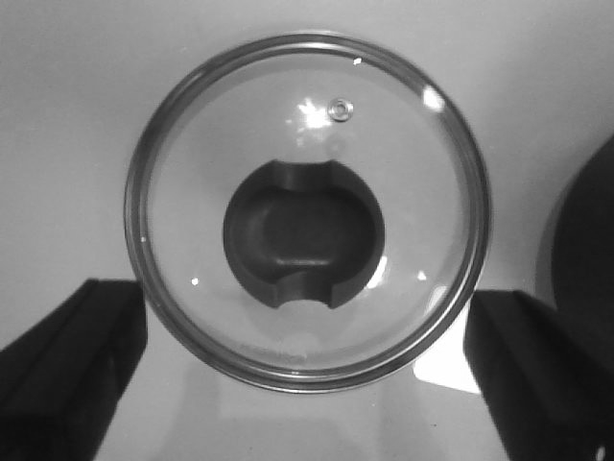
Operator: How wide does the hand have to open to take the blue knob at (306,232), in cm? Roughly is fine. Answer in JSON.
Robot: {"estimate_cm": 6}
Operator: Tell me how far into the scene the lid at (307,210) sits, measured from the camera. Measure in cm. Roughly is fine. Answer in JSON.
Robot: {"estimate_cm": 19}
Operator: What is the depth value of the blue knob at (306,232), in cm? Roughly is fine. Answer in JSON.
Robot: {"estimate_cm": 19}
